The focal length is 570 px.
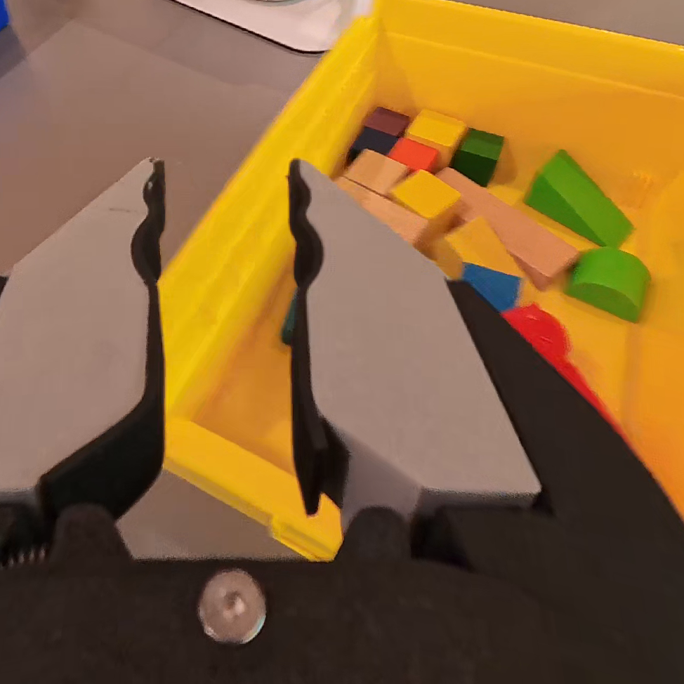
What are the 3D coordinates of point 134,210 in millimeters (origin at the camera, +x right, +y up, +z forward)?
(-41, 26, 102)

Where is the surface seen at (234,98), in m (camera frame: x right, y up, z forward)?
(-0.086, 0.195, 0.414)

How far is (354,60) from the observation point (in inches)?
12.67

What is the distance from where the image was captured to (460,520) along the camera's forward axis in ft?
0.230

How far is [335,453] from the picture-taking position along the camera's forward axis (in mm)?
76

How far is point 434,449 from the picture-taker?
0.075 meters

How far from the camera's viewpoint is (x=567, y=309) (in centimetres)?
34.7

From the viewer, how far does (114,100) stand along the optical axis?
39.9 centimetres

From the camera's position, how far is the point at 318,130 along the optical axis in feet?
0.966

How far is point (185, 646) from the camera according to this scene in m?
0.052

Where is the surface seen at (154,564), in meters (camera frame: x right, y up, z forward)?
(-0.018, -0.020, 0.056)

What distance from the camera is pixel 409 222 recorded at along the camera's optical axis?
12.90 inches
